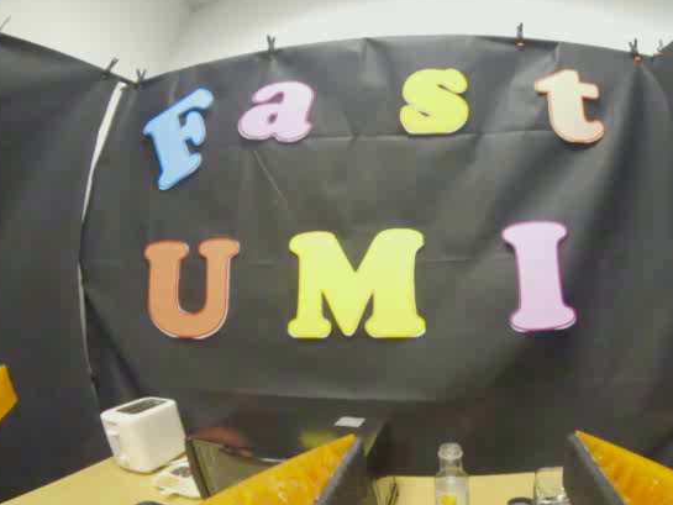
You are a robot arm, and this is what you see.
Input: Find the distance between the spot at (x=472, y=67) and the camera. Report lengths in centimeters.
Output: 103.6
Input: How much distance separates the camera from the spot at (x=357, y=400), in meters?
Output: 0.944
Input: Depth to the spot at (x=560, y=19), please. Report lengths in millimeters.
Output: 1014
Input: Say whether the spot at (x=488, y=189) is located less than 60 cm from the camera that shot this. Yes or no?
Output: no
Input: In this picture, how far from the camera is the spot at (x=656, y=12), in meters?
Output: 0.908
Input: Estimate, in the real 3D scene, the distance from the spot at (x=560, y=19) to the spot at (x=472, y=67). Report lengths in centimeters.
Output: 45.5
